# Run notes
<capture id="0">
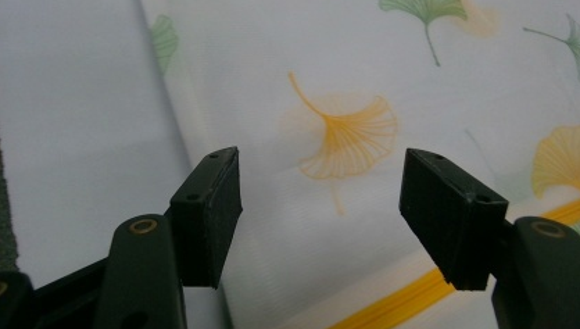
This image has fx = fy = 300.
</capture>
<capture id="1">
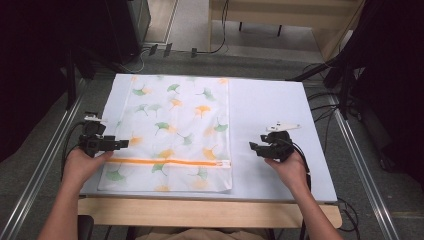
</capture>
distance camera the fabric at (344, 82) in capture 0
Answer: The camera is 16.4 cm from the fabric at (344, 82) in capture 0.
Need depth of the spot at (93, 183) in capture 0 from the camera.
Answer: Looks like 12.9 cm.
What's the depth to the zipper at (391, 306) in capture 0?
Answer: That's 13.8 cm.
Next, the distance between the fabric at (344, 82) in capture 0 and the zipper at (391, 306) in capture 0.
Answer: Roughly 11.4 cm in a straight line.
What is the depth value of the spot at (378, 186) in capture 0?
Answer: Depth: 15.3 cm.
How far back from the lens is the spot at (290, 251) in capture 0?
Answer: Close to 13.8 cm.
